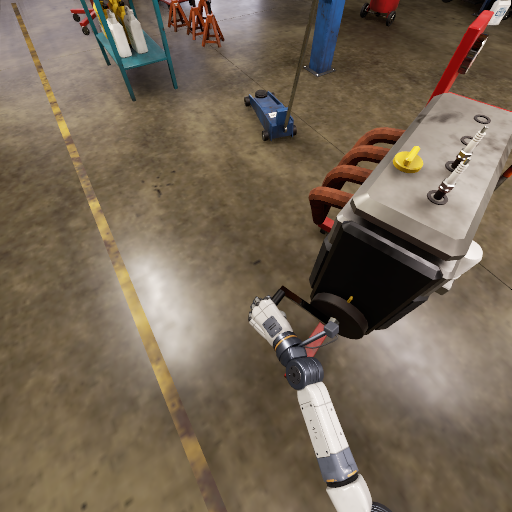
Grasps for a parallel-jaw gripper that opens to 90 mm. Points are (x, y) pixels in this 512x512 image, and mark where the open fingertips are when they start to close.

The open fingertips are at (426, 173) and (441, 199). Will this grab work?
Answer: No

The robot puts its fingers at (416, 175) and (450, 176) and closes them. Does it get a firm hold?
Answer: No

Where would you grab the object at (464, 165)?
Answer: [[449, 163], [462, 187]]

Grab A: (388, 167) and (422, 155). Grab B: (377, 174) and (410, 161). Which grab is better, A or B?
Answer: A

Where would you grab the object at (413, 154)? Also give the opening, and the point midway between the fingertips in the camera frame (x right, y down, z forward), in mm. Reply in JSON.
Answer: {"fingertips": [[388, 155], [427, 170]], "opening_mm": 72, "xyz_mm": [286, -176, 498]}

